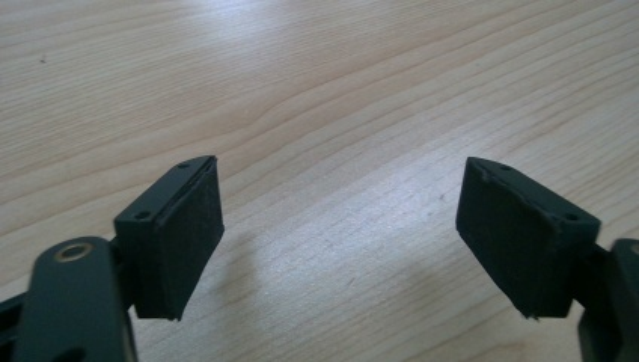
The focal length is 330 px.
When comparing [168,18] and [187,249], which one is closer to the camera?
[187,249]

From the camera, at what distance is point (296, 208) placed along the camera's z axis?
0.13m

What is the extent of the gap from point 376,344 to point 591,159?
0.406ft

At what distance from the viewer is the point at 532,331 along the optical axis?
0.11 metres

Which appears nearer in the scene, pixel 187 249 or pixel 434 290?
pixel 187 249

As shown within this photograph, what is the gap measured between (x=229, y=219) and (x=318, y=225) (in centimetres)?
3.4

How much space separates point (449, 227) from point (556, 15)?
0.16 meters

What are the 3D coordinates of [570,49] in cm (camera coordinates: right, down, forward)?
(13.7, -7.2, 17.7)

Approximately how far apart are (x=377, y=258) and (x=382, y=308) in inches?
0.67

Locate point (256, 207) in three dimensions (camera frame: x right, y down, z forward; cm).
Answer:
(-2.4, 1.0, 12.7)

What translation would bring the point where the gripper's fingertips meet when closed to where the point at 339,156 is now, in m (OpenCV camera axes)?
(0.004, -0.006, 0.031)

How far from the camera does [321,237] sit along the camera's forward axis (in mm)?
121

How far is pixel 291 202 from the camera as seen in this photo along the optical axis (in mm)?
128

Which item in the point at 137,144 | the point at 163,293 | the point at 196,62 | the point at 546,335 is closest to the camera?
the point at 163,293

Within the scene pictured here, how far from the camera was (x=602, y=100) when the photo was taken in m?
0.16

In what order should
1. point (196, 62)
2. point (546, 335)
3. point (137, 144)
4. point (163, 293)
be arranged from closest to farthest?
point (163, 293), point (546, 335), point (137, 144), point (196, 62)

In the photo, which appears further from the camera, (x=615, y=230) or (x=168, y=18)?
(x=168, y=18)

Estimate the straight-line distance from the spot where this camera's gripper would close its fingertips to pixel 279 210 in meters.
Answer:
0.03

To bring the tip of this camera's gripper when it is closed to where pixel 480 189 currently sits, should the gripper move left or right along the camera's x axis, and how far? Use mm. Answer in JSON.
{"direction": "right", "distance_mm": 40}

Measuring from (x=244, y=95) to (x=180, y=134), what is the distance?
0.114ft

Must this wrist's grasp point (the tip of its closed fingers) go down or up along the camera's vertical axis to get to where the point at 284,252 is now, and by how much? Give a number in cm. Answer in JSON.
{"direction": "down", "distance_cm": 3.0}

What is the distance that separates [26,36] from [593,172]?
0.28 meters

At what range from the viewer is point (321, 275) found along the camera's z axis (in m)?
0.12

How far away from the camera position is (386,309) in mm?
109

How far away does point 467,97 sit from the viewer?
15.7 cm

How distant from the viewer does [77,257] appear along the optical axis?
0.07 m

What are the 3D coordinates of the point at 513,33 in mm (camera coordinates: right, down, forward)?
(108, -82, 182)
